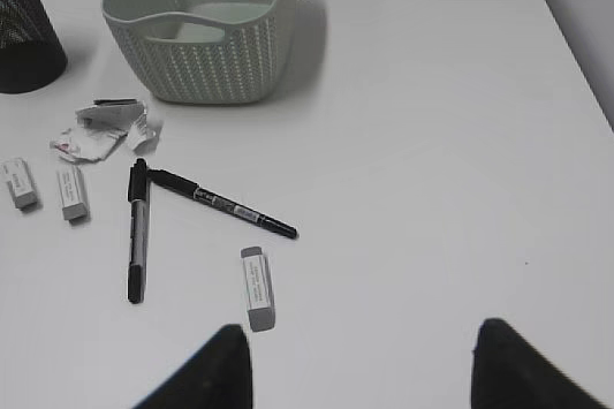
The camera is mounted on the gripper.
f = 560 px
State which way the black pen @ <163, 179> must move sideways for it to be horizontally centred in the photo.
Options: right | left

right

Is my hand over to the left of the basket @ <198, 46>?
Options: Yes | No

No

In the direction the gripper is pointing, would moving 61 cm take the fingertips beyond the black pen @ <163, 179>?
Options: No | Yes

Yes

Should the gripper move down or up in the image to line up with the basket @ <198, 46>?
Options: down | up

up

